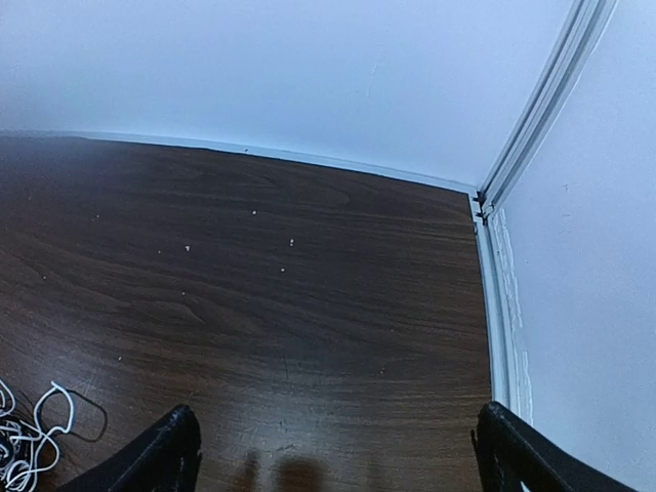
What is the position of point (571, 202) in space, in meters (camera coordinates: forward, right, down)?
(0.303, 0.249, -0.043)

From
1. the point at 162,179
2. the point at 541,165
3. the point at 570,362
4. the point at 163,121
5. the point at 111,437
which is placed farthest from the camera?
the point at 163,121

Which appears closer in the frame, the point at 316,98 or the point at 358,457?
the point at 358,457

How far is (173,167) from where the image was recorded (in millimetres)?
419

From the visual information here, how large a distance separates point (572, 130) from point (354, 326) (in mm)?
317

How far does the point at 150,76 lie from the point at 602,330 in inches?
23.16

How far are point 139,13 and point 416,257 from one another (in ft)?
1.474

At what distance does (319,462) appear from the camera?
0.800ft

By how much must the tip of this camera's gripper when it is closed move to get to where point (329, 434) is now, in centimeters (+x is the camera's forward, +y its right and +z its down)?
(16.8, -0.5, 10.4)

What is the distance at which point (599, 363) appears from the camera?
224 mm

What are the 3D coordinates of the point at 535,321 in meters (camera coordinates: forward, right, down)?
(0.333, 0.223, 0.086)

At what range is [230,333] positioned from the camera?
30.2 cm

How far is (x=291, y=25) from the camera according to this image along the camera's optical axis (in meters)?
0.331

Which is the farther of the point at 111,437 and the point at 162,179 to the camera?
the point at 162,179

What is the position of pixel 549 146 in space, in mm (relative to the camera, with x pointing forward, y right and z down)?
(349, 259, -116)

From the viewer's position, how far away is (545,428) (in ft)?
0.872

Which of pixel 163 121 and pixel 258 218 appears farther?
pixel 163 121

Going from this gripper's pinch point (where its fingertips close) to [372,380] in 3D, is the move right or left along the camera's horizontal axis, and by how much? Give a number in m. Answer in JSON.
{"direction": "right", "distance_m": 0.033}

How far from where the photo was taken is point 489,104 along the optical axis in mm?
375

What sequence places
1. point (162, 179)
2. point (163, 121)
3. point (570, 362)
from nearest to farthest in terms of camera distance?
point (570, 362), point (162, 179), point (163, 121)

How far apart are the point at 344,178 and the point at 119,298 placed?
0.990 ft

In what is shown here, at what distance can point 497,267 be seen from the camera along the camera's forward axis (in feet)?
1.291

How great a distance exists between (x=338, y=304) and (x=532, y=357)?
0.221m

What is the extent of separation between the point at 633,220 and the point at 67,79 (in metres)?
0.724

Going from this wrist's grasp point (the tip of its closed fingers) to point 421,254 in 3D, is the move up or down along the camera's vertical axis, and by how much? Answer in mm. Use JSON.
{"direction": "up", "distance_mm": 42}

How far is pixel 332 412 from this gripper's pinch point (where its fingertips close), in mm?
200

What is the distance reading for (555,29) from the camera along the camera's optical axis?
28.0 centimetres
